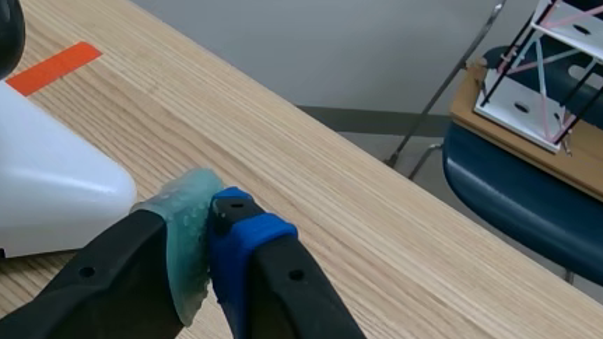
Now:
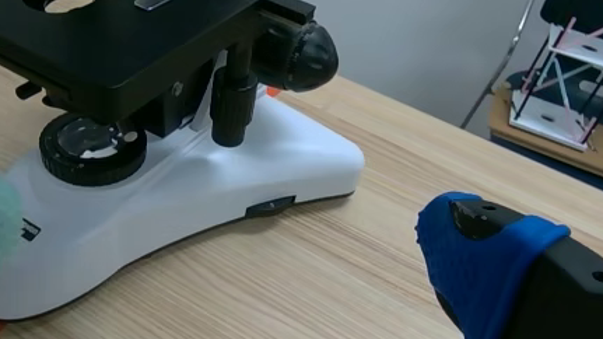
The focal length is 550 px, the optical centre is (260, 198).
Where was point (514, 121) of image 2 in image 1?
[480, 107]
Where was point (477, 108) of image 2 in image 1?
[448, 84]
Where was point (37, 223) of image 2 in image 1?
out of view
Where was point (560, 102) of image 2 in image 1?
[537, 91]
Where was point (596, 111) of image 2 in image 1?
[581, 104]
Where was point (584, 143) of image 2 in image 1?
[557, 144]
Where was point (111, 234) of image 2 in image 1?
out of view
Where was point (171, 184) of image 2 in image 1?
out of view
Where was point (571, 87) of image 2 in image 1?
[555, 72]
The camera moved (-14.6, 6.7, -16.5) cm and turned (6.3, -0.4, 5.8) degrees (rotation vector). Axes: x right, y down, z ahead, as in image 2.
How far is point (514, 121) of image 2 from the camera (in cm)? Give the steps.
Match in image 1: (480, 107)
Lens distortion: small
Without the rotation = (480, 107) rotated by (-6.3, 0.4, -5.8) degrees = (474, 146)
Parallax in x = 474 - 514 = -40 px
Pixels from centre = 474 - 260 = 214 px
Depth = (focal length * move right - pixels from centre * move ahead) / parallax = (550 * (-14.6) - 214 * (-16.5)) / (-40) = (-8030 - (-3531)) / (-40) = -4499 / (-40) = 112.5 cm
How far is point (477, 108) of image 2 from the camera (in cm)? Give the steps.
Match in image 1: (448, 84)
Lens distortion: small
Without the rotation = (448, 84) rotated by (-6.3, 0.4, -5.8) degrees = (440, 127)
Parallax in x = 440 - 477 = -37 px
Pixels from centre = 440 - 260 = 180 px
Depth = (focal length * move right - pixels from centre * move ahead) / parallax = (550 * (-14.6) - 180 * (-16.5)) / (-37) = (-8030 - (-2970)) / (-37) = -5060 / (-37) = 136.8 cm
